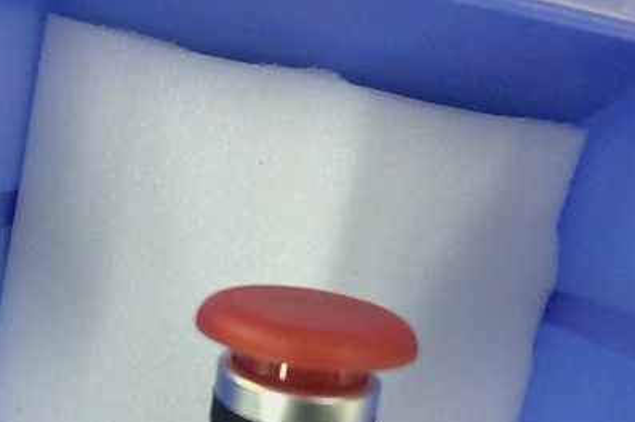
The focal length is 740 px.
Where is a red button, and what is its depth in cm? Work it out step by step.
Pixel: (306, 339)
Edge pixels: (201, 330), (416, 349)
Size in the image = √((416 - 201)² + (349 - 330)²) = 216 px
True size ≈ 4.0 cm
Distance = focal length · true size / size in the image = 740 · 4.0 / 216 = 13.7 cm
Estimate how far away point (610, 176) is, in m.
0.223
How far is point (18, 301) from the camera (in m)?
0.232
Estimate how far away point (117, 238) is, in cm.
23.2
